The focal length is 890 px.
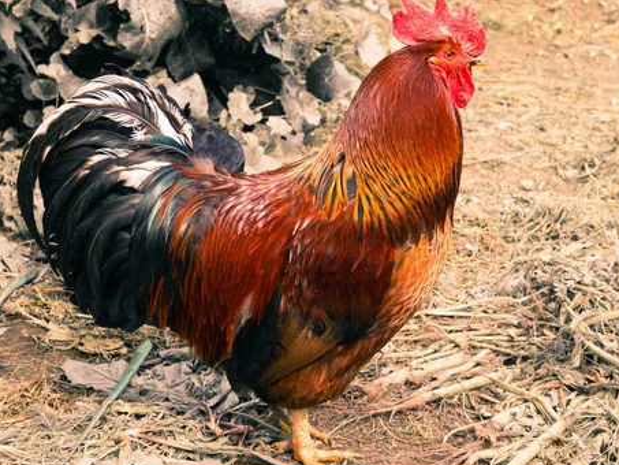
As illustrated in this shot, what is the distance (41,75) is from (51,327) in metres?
1.90

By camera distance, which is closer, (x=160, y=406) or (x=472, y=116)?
(x=160, y=406)

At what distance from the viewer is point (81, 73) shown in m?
5.78

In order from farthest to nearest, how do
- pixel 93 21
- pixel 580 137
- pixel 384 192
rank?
pixel 580 137 → pixel 93 21 → pixel 384 192

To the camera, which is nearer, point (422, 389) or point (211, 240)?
point (211, 240)

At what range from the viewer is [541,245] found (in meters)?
5.42

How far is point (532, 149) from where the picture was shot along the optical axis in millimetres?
6742

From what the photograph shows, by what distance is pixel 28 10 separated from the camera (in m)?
5.18

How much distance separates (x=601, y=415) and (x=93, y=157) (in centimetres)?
252

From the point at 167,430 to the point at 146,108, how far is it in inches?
56.9

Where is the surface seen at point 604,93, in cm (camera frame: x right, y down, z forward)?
(254, -120, 771)

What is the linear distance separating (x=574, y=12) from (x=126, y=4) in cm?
558

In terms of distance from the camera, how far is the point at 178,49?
19.5 ft

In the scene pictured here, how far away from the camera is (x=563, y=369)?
14.3 ft

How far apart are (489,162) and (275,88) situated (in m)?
1.65

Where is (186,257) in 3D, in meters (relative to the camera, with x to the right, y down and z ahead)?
(-0.51, 0.10, 3.66)

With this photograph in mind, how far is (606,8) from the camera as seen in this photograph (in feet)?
31.0

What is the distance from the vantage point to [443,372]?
441 cm

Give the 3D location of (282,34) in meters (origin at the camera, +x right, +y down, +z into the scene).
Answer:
(-0.20, -1.42, 6.41)

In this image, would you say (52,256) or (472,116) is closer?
(52,256)

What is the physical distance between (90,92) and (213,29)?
2435mm

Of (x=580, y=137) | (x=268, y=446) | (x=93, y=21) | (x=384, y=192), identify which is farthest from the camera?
(x=580, y=137)

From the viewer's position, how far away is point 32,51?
19.0 ft
